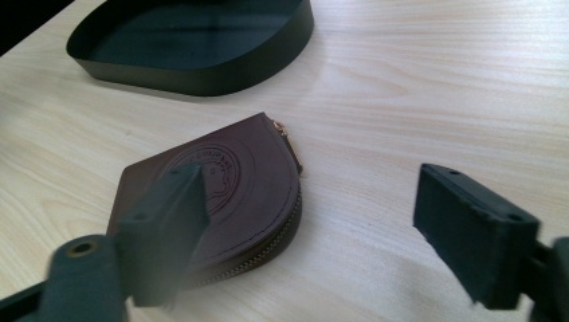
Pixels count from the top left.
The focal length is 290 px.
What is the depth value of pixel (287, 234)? about 151 mm
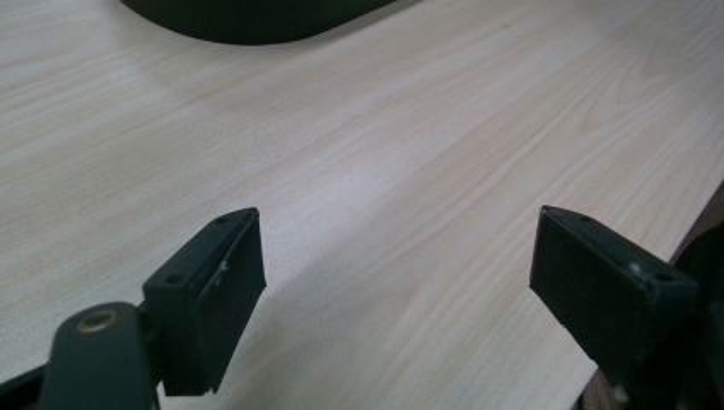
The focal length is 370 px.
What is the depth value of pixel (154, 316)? about 63 mm
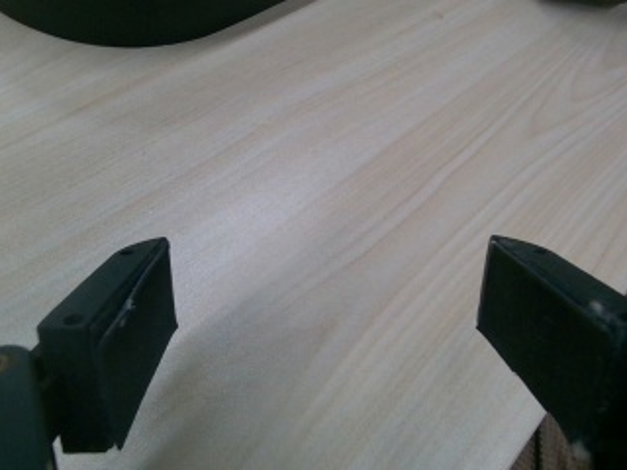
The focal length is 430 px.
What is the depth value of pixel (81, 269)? about 131 mm
